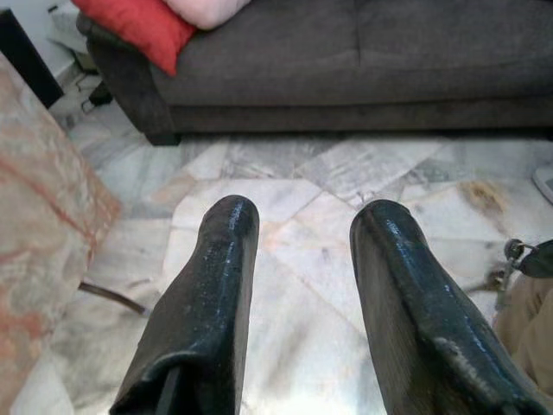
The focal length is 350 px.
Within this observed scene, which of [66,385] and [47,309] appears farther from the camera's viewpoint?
[66,385]

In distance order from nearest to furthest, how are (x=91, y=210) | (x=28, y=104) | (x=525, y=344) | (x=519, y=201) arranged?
(x=525, y=344) → (x=28, y=104) → (x=91, y=210) → (x=519, y=201)

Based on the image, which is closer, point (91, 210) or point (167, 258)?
point (91, 210)

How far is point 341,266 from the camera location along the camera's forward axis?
103.0cm

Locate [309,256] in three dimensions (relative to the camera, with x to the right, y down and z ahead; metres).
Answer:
(0.092, 0.151, 1.068)

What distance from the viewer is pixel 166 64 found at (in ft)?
3.771

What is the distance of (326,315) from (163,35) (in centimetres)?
97.5

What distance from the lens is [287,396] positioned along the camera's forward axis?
2.698 ft

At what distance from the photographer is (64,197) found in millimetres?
804

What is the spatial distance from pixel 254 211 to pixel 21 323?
0.811 m

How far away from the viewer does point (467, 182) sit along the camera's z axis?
1192 mm

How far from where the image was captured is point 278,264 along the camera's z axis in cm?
106.0

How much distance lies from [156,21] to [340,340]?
1.084m

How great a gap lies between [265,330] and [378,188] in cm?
61.8

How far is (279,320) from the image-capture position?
94.7 centimetres

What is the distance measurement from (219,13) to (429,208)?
0.948 meters

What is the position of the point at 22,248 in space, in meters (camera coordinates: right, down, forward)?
(-0.517, 0.085, 0.705)

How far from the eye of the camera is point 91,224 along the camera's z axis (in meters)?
0.874

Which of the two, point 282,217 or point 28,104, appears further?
point 282,217

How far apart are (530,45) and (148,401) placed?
1.321 m

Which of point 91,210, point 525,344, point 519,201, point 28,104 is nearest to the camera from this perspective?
point 525,344

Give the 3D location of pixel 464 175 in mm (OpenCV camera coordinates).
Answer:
(641, -106, 1213)

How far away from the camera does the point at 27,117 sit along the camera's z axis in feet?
2.385
